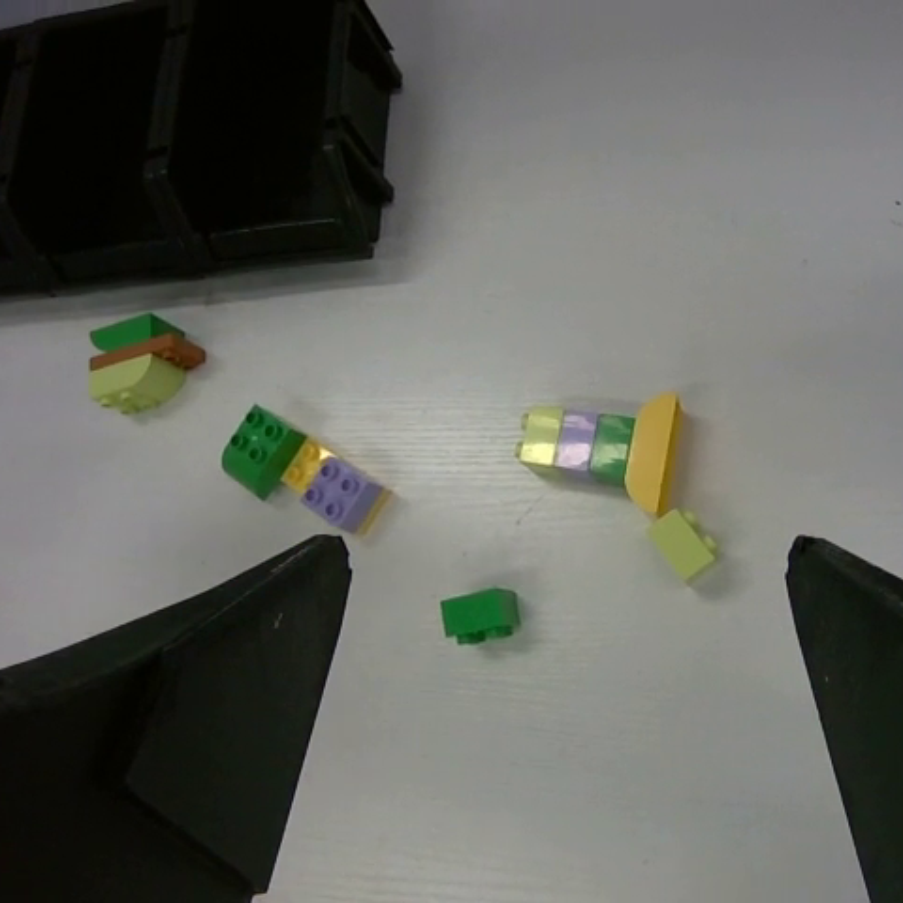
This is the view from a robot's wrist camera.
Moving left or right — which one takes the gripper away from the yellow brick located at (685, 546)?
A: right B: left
B: left

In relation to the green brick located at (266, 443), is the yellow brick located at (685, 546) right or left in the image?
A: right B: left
A: right

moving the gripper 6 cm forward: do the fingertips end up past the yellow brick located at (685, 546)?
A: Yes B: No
B: No

